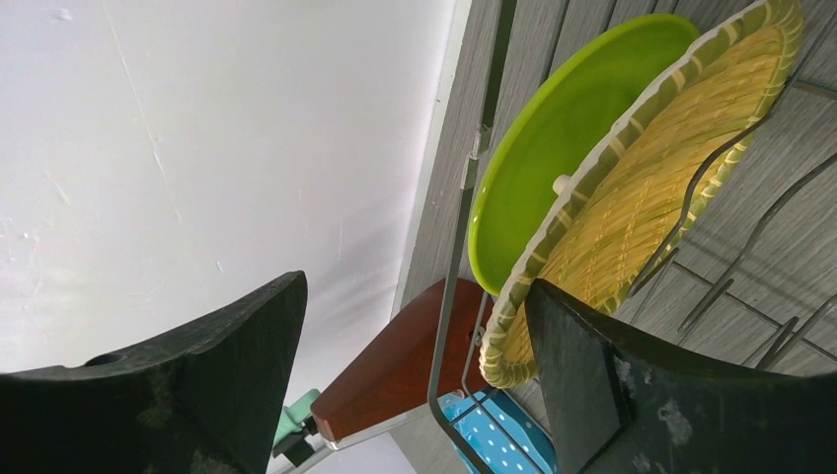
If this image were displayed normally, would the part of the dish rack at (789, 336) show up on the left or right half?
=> right
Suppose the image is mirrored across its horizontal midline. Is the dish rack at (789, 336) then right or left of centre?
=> right
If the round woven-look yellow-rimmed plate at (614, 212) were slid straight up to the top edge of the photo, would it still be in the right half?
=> yes
